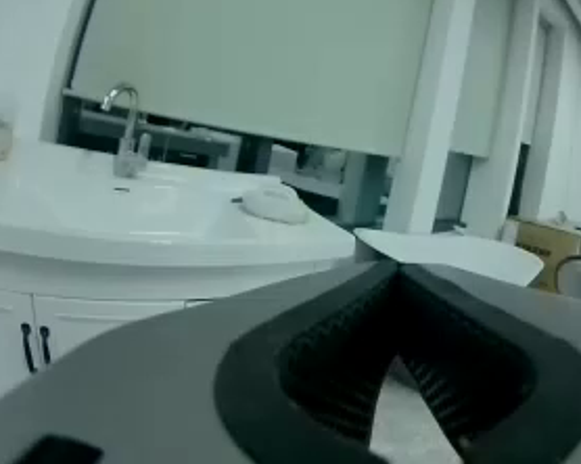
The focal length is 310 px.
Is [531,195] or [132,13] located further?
[531,195]

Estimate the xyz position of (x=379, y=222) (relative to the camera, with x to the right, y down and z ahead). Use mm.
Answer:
(594, -46, 2152)

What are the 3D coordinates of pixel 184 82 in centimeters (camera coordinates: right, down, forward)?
(-40.7, -50.4, 108.1)

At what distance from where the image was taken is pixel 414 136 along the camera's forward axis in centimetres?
157.3

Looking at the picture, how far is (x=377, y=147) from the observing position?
1.562 m

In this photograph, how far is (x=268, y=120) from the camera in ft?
4.154

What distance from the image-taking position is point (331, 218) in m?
2.184

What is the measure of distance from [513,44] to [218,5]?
2231mm

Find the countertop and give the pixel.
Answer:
[86,207]

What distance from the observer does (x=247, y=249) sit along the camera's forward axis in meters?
0.675

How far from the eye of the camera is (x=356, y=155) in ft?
6.586

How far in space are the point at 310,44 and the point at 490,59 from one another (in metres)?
1.521

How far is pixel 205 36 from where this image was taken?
1032 millimetres

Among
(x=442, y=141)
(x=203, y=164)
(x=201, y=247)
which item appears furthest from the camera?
(x=203, y=164)

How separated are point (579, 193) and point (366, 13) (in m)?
3.817

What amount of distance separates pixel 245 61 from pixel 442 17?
1.143 m

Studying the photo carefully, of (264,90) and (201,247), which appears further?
(264,90)

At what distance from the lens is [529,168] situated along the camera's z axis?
8.074 feet
